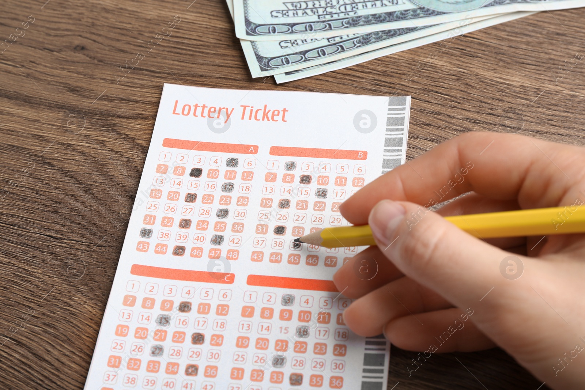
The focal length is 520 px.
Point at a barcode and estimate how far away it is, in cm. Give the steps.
Position in the image: (395, 132)
Opposite edges: (388, 171), (401, 96)
Size in pixels = √((401 - 388)² + (171 - 96)²) = 76 px
Physical size ≈ 2.8 cm
Distance = focal length × physical size / size in pixels = 520 × 2.8 / 76 = 19.2 cm
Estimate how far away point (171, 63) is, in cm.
21.4
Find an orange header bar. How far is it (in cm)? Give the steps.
Position in the image: (181, 275)
Opposite edges: (130, 270), (233, 279)
Size in pixels = √((233 - 130)² + (279 - 270)²) = 103 px
Physical size ≈ 3.6 cm
Distance = focal length × physical size / size in pixels = 520 × 3.6 / 103 = 18.2 cm
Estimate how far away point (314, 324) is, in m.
0.168
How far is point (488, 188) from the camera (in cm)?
17.2
